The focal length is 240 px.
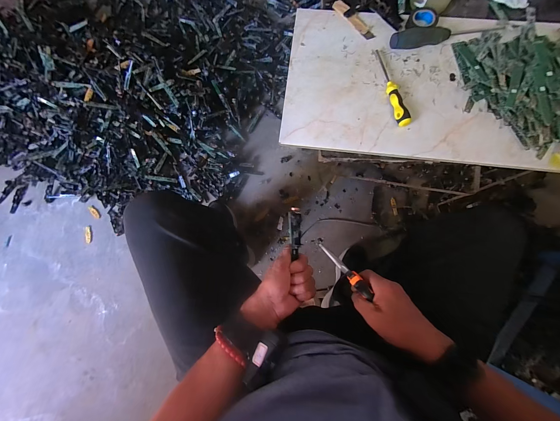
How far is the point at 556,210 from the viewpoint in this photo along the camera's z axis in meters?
0.77

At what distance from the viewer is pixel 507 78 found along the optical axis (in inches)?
15.62

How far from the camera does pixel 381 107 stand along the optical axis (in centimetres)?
41.9

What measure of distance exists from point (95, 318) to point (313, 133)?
0.89 m

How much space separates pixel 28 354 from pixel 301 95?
3.686ft

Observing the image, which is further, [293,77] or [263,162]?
[263,162]

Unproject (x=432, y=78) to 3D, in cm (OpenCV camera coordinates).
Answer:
(27.8, -24.0, 42.7)

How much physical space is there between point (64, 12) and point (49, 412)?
1395 millimetres

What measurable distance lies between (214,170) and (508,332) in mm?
945

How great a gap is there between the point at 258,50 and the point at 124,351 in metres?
1.14

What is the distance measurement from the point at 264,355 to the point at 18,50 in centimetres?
111.5

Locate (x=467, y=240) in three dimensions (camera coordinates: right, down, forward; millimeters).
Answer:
(305, 48, 383)

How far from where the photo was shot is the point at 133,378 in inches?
28.41

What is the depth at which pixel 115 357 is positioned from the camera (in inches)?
29.12

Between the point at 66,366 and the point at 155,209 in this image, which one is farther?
the point at 66,366

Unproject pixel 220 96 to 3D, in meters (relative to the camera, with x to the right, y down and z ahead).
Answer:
(-0.208, -0.401, 0.829)

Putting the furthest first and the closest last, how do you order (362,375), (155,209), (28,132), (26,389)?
(28,132), (26,389), (155,209), (362,375)

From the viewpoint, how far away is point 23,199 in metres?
0.85

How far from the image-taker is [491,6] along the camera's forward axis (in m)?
0.45

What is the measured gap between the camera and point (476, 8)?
0.47m

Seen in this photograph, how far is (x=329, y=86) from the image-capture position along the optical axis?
0.43 metres

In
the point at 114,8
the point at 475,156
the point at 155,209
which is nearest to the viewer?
the point at 155,209

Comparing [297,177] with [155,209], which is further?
[297,177]
